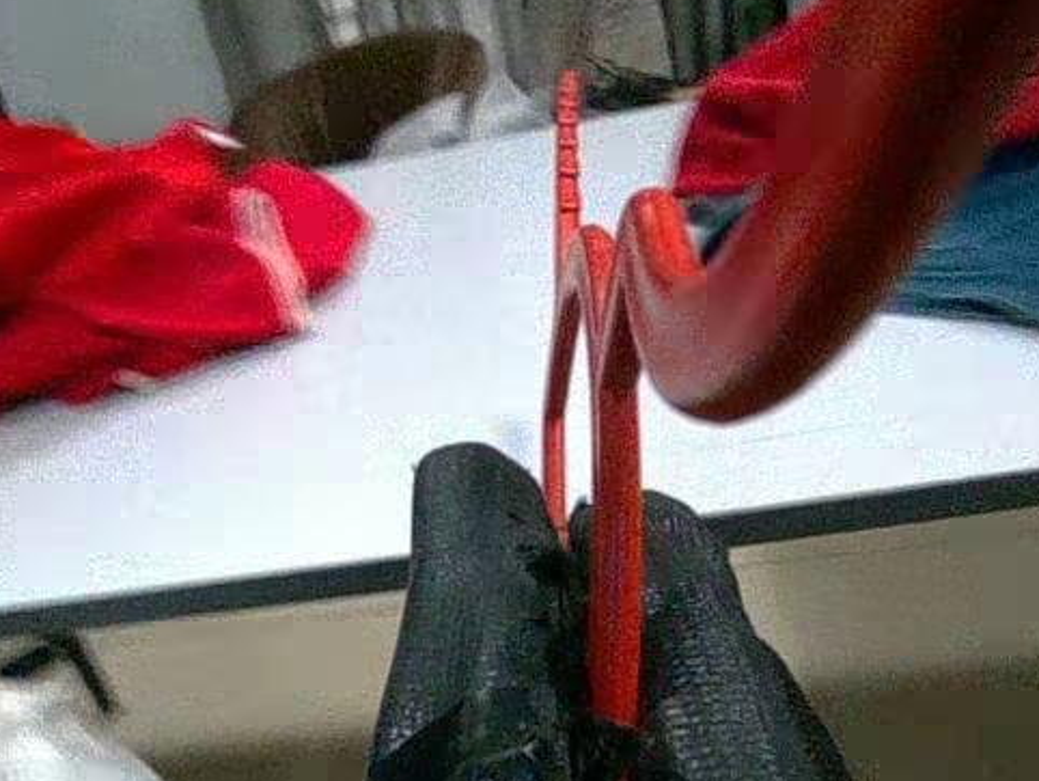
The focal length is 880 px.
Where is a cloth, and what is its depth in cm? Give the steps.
Location: (72, 270)
Edge pixels: (22, 125), (101, 394)
Size in pixels = √((101 - 22)² + (394 - 125)²) = 280 px
Physical size ≈ 16.0 cm
Distance from the camera = focal length × physical size / size in pixels = 880 × 16.0 / 280 = 50.3 cm
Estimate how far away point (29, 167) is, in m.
0.483
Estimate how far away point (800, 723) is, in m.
0.061
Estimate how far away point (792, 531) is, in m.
0.316
